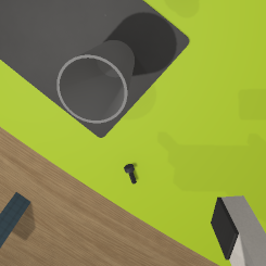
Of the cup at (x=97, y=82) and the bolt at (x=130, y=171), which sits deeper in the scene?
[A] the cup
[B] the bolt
[B] the bolt
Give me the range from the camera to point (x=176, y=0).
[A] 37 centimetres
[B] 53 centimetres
[A] 37 centimetres
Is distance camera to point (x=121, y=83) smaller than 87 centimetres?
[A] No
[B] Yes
[B] Yes
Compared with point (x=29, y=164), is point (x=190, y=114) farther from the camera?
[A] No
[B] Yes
[A] No
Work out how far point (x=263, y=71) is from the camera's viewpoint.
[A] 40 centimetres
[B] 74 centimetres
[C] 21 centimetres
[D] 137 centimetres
[A] 40 centimetres
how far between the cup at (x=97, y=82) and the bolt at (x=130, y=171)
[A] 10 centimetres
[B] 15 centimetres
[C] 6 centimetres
[B] 15 centimetres
